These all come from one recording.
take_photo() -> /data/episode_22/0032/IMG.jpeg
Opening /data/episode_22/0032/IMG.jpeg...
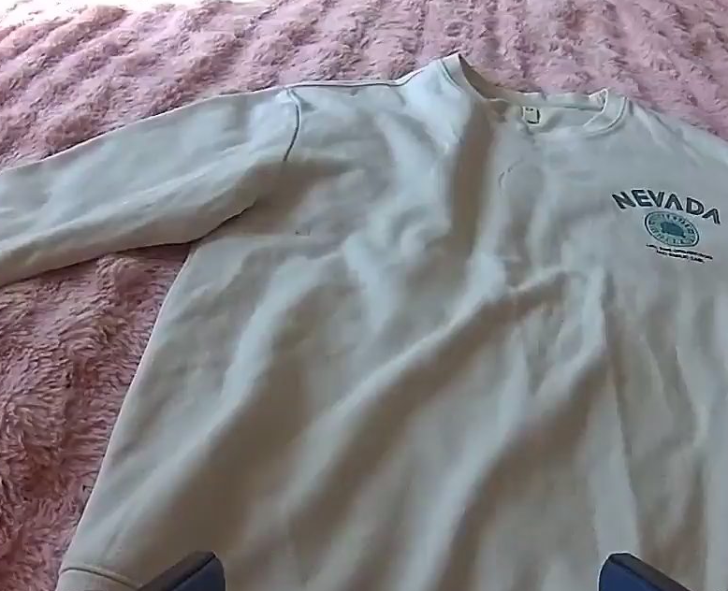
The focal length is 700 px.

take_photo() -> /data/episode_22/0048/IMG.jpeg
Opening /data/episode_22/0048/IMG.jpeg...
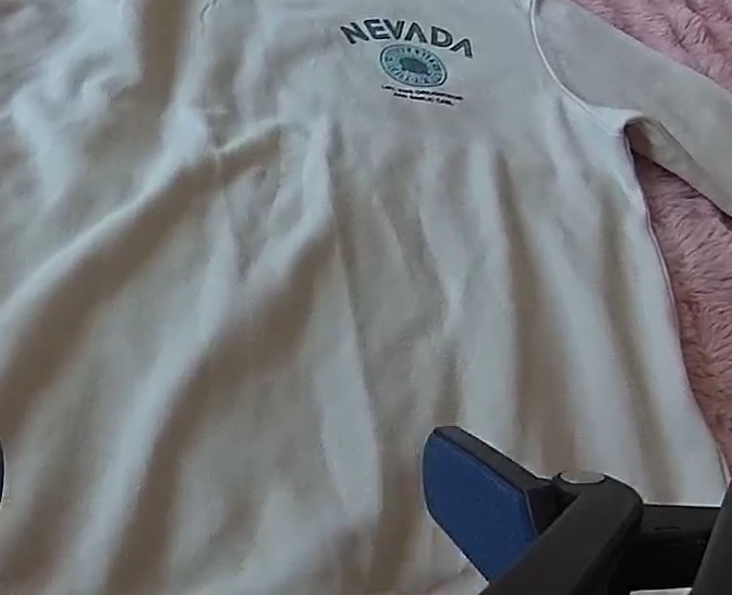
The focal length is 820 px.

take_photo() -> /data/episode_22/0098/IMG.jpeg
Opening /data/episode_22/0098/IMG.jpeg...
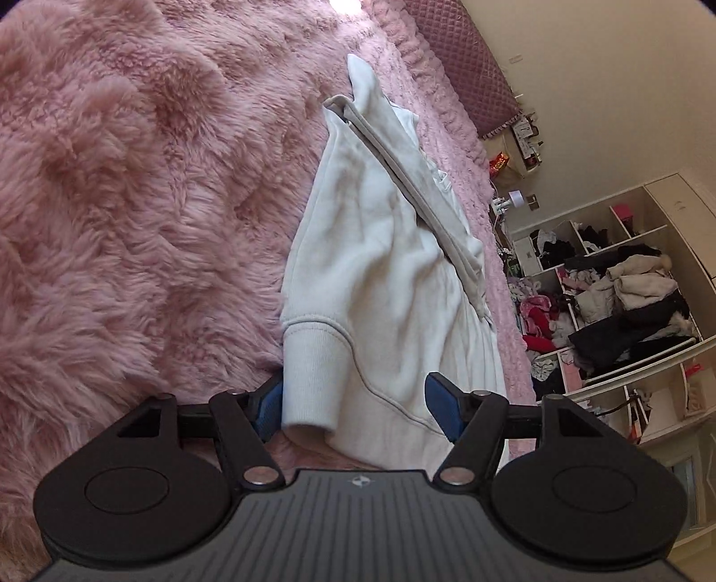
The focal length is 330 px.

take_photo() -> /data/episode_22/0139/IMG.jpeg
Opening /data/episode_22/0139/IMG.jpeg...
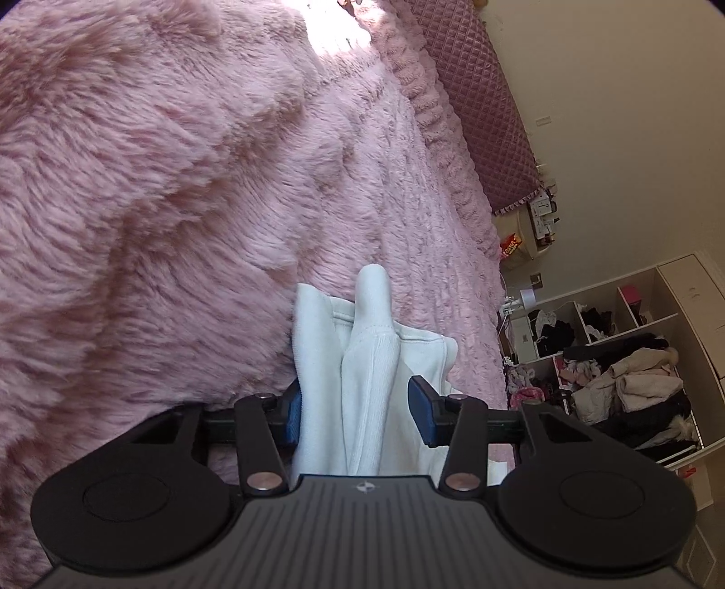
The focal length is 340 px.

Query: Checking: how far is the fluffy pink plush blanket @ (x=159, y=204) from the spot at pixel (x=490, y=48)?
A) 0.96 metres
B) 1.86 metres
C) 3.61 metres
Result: B
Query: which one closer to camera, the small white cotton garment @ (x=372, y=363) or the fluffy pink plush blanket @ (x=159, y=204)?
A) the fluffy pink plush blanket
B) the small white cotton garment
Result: A
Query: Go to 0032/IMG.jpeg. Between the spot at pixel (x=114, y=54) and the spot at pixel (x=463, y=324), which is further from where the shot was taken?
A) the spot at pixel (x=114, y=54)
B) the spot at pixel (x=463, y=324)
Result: A
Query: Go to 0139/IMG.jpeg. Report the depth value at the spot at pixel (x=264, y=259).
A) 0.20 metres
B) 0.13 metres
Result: B
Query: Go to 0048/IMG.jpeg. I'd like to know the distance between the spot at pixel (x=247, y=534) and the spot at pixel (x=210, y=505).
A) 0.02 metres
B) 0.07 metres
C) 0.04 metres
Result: A
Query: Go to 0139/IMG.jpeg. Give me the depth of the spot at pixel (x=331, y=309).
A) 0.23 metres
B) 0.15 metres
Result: B
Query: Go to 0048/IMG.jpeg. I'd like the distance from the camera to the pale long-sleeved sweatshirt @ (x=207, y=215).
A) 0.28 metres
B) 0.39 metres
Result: B
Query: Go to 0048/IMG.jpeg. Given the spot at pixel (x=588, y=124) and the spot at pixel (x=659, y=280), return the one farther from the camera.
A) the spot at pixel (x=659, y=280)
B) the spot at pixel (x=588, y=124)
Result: B
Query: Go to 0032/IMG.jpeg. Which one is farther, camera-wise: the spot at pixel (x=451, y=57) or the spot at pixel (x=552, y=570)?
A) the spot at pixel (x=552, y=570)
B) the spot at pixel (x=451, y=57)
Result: B
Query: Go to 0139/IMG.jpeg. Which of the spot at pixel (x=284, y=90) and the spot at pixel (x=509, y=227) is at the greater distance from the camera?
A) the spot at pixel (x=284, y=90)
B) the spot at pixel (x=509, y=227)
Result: B
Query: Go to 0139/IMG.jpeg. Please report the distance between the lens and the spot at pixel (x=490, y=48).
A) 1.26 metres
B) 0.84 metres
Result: A
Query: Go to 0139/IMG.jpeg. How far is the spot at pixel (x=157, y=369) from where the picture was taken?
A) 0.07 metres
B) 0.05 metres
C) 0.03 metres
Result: A
